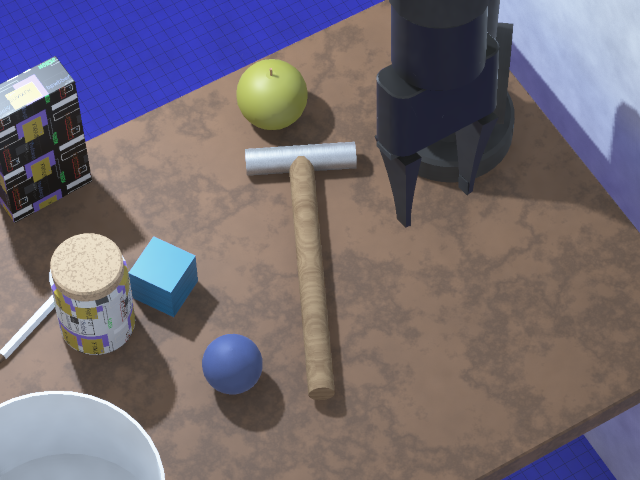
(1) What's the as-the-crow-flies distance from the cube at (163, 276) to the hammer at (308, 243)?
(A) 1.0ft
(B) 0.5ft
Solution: B
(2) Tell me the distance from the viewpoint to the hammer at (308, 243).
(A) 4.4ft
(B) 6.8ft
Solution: B
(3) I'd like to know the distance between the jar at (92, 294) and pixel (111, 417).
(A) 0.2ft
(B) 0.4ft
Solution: B
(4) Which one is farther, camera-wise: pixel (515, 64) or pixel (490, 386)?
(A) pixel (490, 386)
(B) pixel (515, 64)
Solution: B
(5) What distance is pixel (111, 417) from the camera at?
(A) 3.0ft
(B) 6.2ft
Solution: B
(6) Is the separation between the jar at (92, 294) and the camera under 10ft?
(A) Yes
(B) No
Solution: A
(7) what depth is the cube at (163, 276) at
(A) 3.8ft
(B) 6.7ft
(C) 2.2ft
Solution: B
